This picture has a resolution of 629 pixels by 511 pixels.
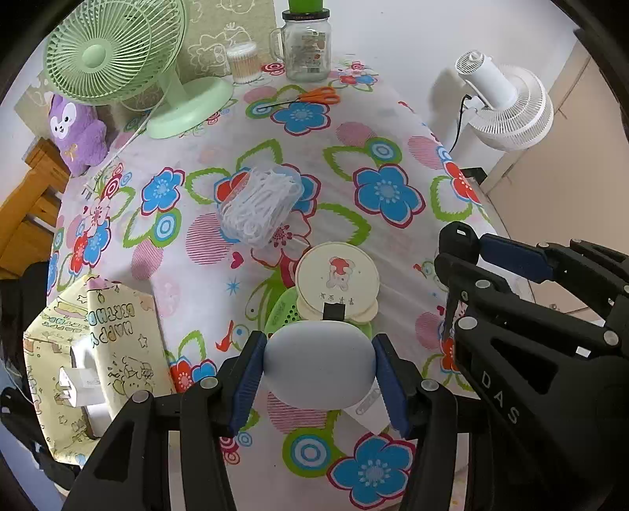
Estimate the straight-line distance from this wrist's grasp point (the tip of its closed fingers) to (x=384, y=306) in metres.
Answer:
0.106

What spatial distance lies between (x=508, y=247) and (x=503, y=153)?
1.241 metres

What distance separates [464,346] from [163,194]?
1.120 feet

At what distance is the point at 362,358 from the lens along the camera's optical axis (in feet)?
0.336

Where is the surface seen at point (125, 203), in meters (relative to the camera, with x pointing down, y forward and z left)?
(-0.105, 0.260, 0.281)

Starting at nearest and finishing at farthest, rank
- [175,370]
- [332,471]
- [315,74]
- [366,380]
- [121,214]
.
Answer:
1. [366,380]
2. [332,471]
3. [175,370]
4. [121,214]
5. [315,74]

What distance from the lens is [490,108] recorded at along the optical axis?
38.1 centimetres

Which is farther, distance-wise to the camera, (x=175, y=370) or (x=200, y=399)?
(x=175, y=370)

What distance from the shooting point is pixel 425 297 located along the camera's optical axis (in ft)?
0.710

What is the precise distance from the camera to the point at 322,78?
0.310m

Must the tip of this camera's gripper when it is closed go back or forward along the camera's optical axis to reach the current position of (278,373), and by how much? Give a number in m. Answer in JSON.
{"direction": "back", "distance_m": 0.027}

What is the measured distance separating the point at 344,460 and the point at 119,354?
21.5 cm

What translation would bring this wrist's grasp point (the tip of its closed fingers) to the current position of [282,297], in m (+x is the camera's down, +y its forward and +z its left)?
(-0.015, 0.082, 0.031)

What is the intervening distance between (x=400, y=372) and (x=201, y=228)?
9.55 inches

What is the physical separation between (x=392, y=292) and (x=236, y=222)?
0.164 meters

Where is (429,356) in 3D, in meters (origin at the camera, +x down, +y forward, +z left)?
(0.077, 0.202, -0.106)

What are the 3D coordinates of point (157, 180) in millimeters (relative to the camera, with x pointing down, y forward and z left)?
(-131, 263, 221)

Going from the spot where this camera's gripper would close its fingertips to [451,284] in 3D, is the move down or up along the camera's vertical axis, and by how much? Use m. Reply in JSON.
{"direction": "up", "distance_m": 0.030}

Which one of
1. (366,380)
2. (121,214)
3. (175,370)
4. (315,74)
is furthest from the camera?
(315,74)

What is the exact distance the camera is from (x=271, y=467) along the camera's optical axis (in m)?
0.173

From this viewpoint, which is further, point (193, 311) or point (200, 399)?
point (193, 311)

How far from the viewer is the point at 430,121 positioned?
0.639 meters

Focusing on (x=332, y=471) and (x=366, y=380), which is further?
(x=332, y=471)

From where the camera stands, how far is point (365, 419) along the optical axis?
16.7 cm

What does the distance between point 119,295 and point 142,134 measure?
1.144 feet

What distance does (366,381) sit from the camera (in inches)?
4.07

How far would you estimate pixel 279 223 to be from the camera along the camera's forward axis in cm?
23.4
